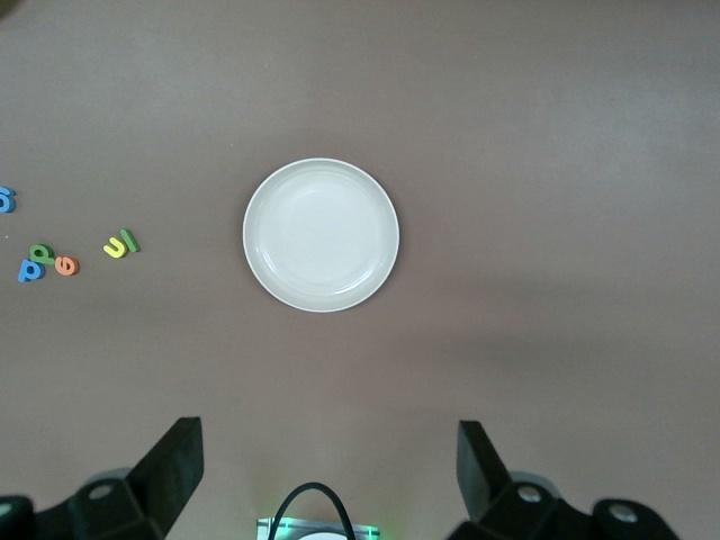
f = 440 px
Guess how far the point at (343,377) is from the lens. In mm, please. 627 millimetres
Tell me: the point at (645,198) or the point at (406,477), which is nearer the camera? the point at (645,198)
What's the distance between the point at (80,223) and the point at (645,198) (mm)? 747 millimetres
Estimate the distance from the camera to the point at (317,234). In mm, please. 573 millimetres
Along the viewing direction, how far away is the point at (325,376) (mm)? 626 millimetres
